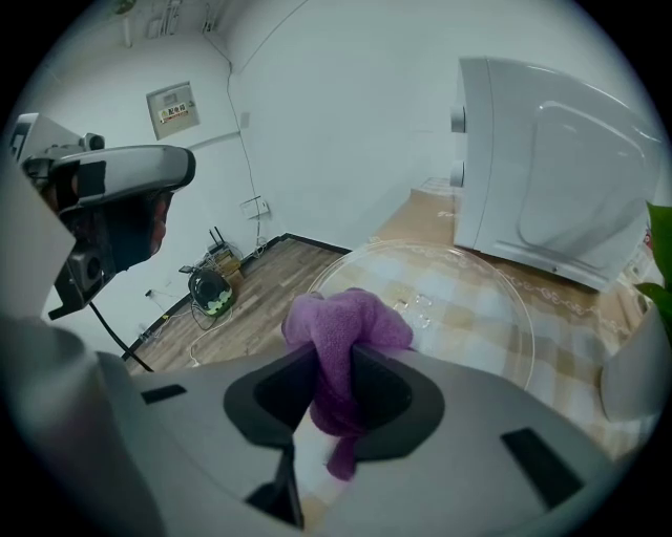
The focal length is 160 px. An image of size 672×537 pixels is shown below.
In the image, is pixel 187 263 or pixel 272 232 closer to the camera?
pixel 187 263

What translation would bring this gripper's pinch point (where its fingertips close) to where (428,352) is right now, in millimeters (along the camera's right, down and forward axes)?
(91, 25, 13)

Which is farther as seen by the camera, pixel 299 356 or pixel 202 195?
pixel 202 195

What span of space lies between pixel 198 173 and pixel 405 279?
81.03 inches

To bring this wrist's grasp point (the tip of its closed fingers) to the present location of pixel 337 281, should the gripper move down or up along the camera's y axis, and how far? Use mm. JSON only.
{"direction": "up", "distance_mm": 31}

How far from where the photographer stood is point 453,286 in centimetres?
16.4

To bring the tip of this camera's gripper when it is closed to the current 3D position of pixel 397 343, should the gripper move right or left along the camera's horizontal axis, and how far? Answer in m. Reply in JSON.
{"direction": "right", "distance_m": 0.055}

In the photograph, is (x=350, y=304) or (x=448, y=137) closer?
(x=350, y=304)

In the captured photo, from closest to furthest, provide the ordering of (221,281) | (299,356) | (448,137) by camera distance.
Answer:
(299,356), (448,137), (221,281)

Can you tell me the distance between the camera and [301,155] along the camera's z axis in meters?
1.149

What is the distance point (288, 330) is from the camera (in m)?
0.115

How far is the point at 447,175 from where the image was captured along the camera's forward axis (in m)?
0.640

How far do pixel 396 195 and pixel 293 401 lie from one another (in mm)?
1061

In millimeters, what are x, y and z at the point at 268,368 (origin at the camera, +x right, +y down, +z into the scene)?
(-32, 50, 65)

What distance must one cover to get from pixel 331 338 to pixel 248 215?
2037 millimetres

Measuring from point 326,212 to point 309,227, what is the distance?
35.4cm

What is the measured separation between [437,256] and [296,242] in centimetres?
191.4

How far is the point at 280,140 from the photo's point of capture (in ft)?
3.808

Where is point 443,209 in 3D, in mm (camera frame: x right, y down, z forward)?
(259, -135, 324)

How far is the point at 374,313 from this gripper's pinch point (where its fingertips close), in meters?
0.040

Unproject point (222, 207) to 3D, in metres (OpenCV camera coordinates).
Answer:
(-1.257, -0.652, 1.484)

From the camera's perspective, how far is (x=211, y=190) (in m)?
1.351

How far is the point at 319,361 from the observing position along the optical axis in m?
0.094

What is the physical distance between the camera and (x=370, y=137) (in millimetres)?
771

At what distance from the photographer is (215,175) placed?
132.6 centimetres

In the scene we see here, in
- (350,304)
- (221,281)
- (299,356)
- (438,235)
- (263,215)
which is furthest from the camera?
(263,215)

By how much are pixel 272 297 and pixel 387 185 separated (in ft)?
4.103
